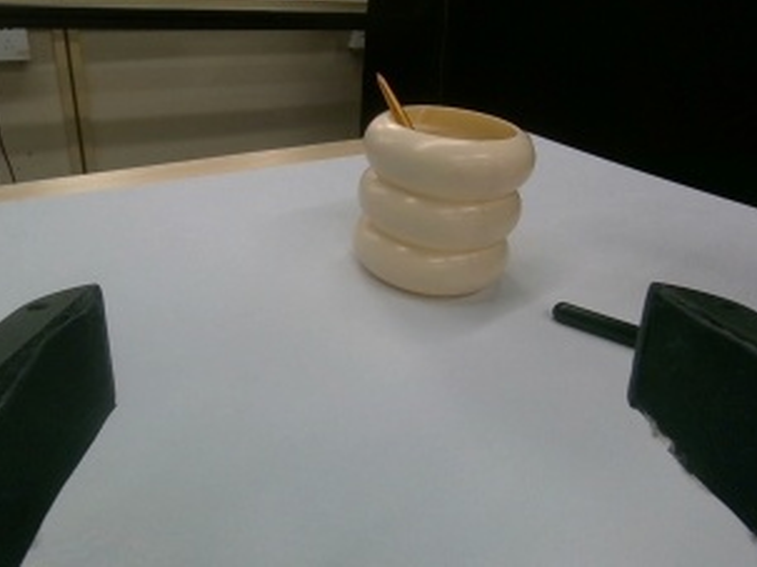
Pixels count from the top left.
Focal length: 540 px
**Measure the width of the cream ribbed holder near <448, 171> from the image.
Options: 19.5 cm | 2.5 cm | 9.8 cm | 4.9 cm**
9.8 cm

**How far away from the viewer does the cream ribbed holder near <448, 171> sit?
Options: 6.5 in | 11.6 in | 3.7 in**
11.6 in

